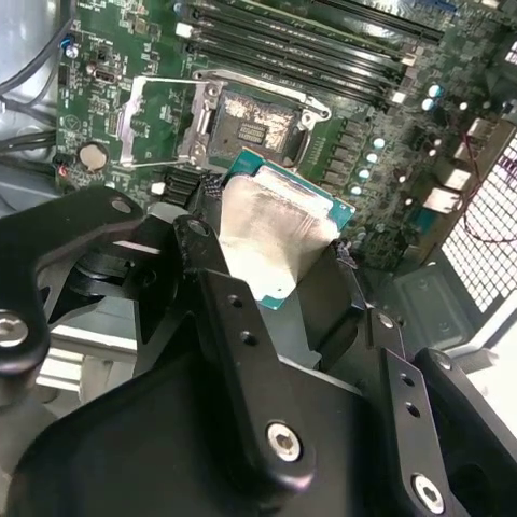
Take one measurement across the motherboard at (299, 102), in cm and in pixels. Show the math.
Actual span ≈ 28.4 cm
Endpoints: (69, 42), (459, 144)
Span in pixels = √((459 - 69)² + (144 - 42)²) = 403 px
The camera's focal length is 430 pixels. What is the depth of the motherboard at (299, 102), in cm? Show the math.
Depth = focal length · actual span / span in pixels = 430 · 28.4 / 403 = 30.3 cm
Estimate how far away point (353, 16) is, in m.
0.271
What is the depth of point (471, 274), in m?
0.291
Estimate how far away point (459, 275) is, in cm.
30.4
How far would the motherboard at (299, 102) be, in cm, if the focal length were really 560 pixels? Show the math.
Depth = focal length · actual span / span in pixels = 560 · 28.4 / 403 = 39.5 cm
